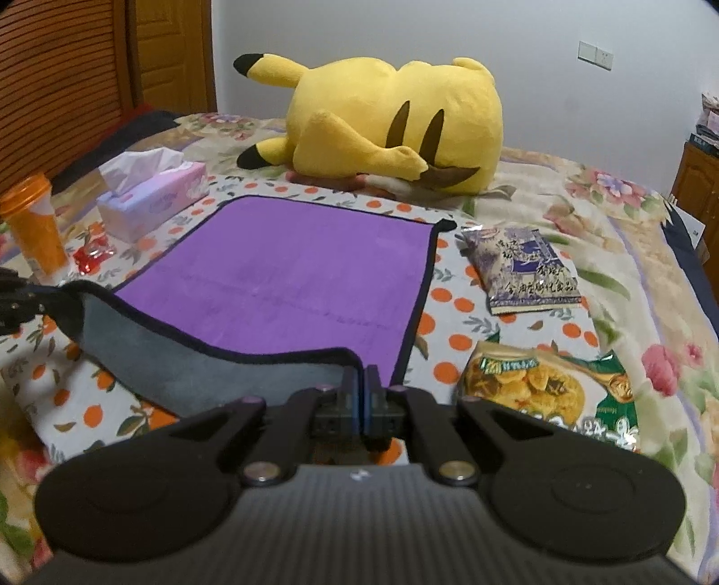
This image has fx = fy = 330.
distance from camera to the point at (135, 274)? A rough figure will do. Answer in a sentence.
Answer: The camera is separated from the point at (135, 274) by 31 cm.
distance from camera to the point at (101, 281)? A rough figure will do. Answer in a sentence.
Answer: The camera is separated from the point at (101, 281) by 31 cm.
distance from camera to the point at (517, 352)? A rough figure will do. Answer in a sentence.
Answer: The camera is separated from the point at (517, 352) by 21 cm.
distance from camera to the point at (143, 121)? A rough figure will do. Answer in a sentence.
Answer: The camera is separated from the point at (143, 121) by 70 cm.
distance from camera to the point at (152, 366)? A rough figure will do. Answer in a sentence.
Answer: The camera is separated from the point at (152, 366) by 20 cm.
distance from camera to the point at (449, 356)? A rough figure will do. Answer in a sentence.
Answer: The camera is separated from the point at (449, 356) by 26 cm.
